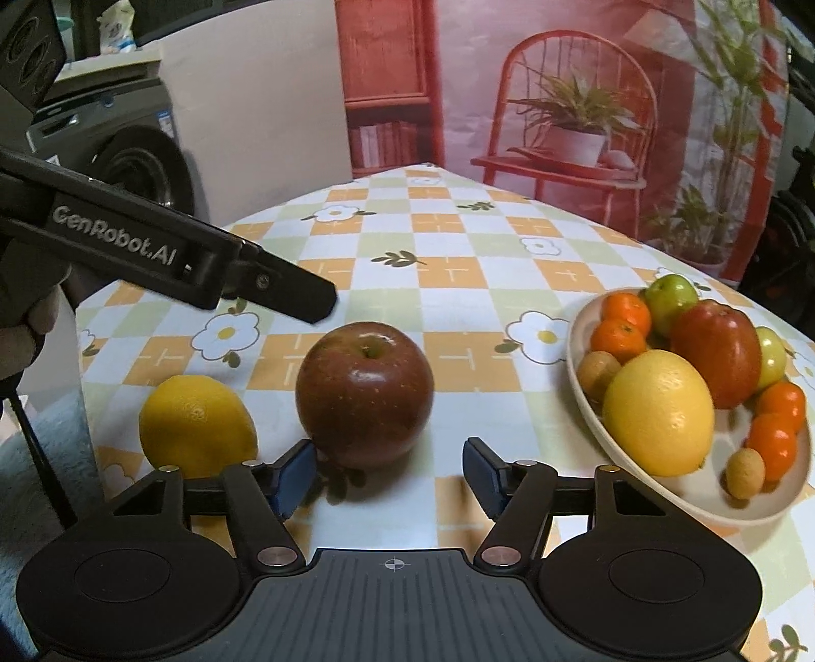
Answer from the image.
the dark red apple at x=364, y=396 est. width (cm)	6.1
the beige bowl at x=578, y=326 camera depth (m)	0.217
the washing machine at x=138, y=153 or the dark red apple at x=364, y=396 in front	dark red apple
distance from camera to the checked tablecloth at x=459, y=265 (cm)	32.1
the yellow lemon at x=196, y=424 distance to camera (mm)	143
